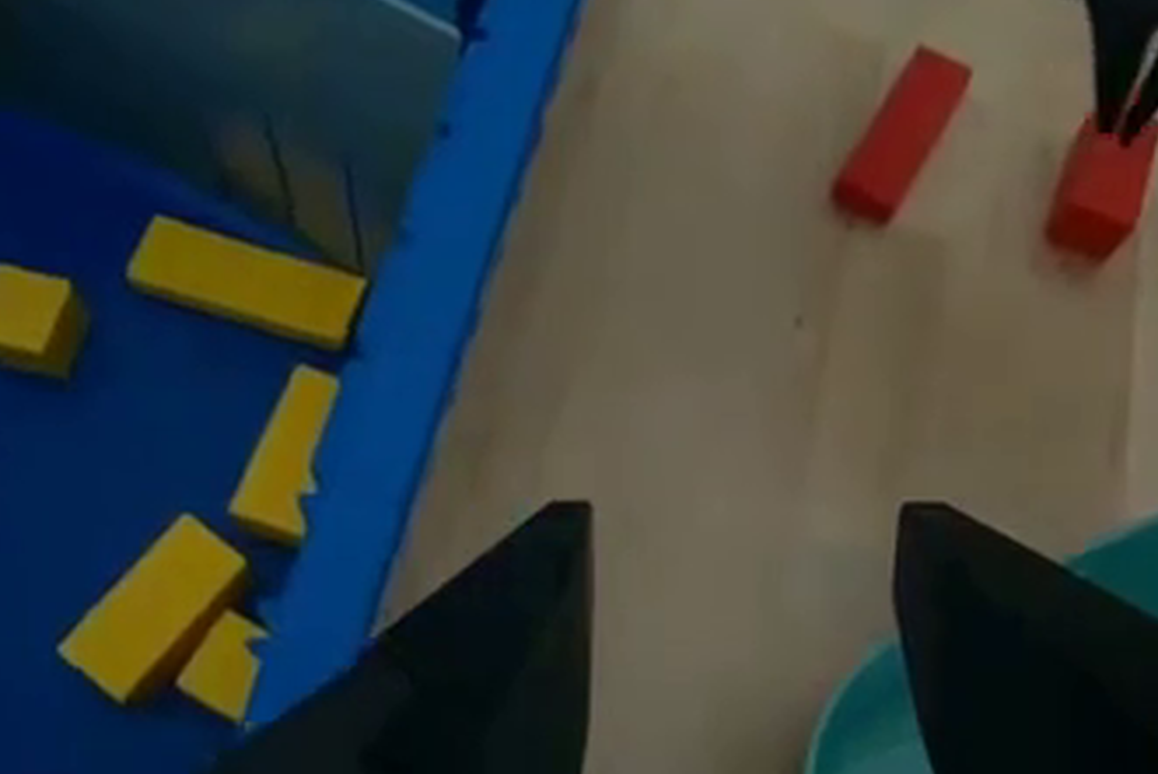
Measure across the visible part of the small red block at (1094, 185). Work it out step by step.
Physical size ≈ 3.7 cm
Edges: (1060, 176), (1145, 199)
Apparent size = √((1145 - 1060)² + (199 - 176)²) = 88 px
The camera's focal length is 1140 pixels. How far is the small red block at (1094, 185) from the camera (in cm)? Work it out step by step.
Depth = focal length × physical size / apparent size = 1140 × 3.7 / 88 = 47.9 cm
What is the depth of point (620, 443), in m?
0.460
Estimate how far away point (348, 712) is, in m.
0.065
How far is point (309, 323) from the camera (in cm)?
44.9
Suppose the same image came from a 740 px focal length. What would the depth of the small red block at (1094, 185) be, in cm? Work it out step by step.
Depth = focal length × physical size / apparent size = 740 × 3.7 / 88 = 31.1 cm
